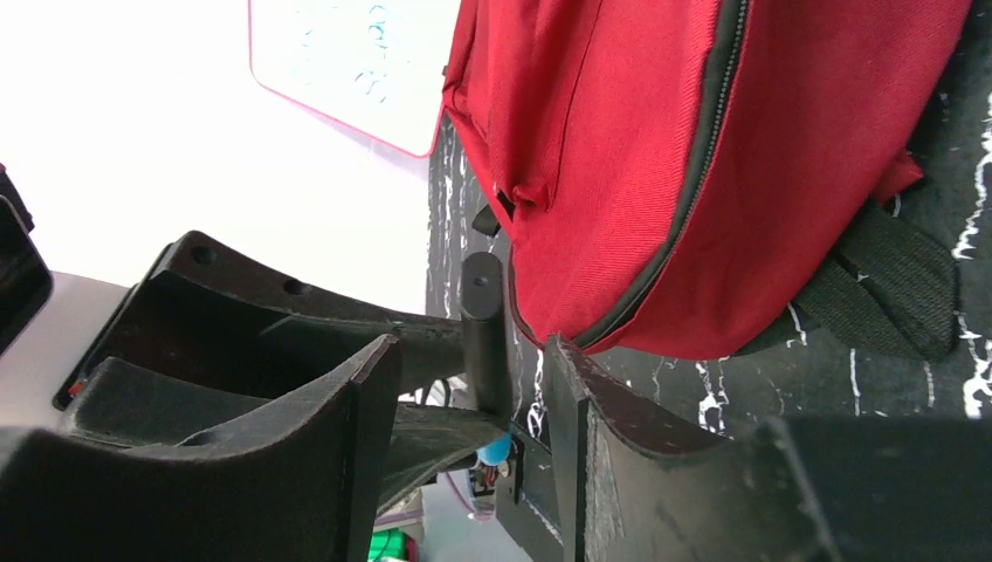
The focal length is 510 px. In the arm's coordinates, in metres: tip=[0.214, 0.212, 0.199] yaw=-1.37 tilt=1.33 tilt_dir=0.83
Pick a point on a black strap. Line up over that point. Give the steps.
Black strap: at (880, 293)
Where the gripper would land: (853, 328)
Gap right in the picture ≈ 0.009 m
Gap up in the picture ≈ 0.015 m
Picture right, in the arm's axes = (cos(yaw), sin(yaw)) = (cos(-1.37), sin(-1.37)) = (0.199, -0.980)
Picture up, in the arm's axes = (-sin(yaw), cos(yaw)) = (0.980, 0.199)
Move = gap right × picture right + gap up × picture up = 0.009 × (0.199, -0.980) + 0.015 × (0.980, 0.199) = (0.016, -0.006) m
Target = tip + move = (0.214, 0.212) + (0.016, -0.006) = (0.230, 0.206) m
Distance to move = √(0.016² + (-0.006)²) = 0.017 m
Lined up before the move (within 0.02 m)? 0.017 < 0.02, so yes
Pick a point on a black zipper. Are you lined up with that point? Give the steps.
Black zipper: at (724, 55)
Where the gripper would land: (853, 328)
Gap right in the picture ≈ 0.029 m (as if seen from straight overhead; perspective puts the point's pixel left of the landing spot)
Gap up in the picture ≈ 0.088 m
Picture right, in the arm's axes = (cos(yaw), sin(yaw)) = (cos(-1.37), sin(-1.37)) = (0.199, -0.980)
Picture up, in the arm's axes = (-sin(yaw), cos(yaw)) = (0.980, 0.199)
Move = gap right × picture right + gap up × picture up = 0.029 × (0.199, -0.980) + 0.088 × (0.980, 0.199) = (0.092, -0.011) m
Target = tip + move = (0.214, 0.212) + (0.092, -0.011) = (0.306, 0.201) m
Distance to move = √(0.092² + (-0.011)²) = 0.093 m
Lined up (within 0.02 m)? 0.093 ≥ 0.02, so no
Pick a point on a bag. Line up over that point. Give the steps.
Bag: at (683, 129)
Where the gripper would land: (853, 328)
Gap right in the picture ≈ 0.010 m (as if seen from straight overhead; perspective puts the point's pixel left of the landing spot)
Gap up in the picture ≈ 0.071 m
Picture right, in the arm's axes = (cos(yaw), sin(yaw)) = (cos(-1.37), sin(-1.37)) = (0.199, -0.980)
Picture up, in the arm's axes = (-sin(yaw), cos(yaw)) = (0.980, 0.199)
Move = gap right × picture right + gap up × picture up = 0.010 × (0.199, -0.980) + 0.071 × (0.980, 0.199) = (0.072, 0.004) m
Target = tip + move = (0.214, 0.212) + (0.072, 0.004) = (0.286, 0.216) m
Distance to move = √(0.072² + 0.004²) = 0.072 m
Lined up before the move (within 0.02 m)? 0.072 ≥ 0.02, so no
